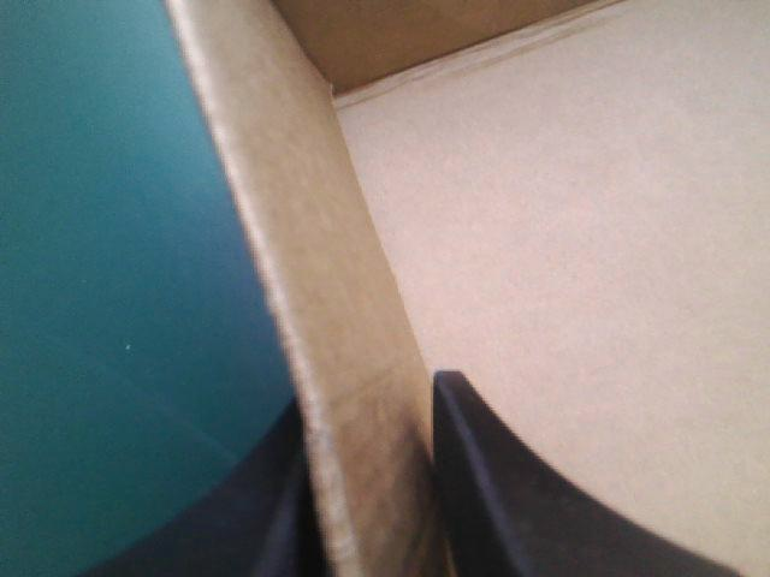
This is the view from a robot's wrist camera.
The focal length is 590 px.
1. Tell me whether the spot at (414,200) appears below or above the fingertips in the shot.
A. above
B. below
A
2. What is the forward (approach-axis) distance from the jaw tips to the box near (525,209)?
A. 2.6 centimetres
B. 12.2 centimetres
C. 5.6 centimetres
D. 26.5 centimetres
C
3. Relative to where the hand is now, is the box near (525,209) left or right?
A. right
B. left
A
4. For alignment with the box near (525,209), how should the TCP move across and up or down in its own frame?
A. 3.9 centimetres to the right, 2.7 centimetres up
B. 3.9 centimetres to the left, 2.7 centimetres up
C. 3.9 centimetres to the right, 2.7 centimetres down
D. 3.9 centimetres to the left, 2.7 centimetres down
A
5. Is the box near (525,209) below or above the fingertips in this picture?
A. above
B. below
A
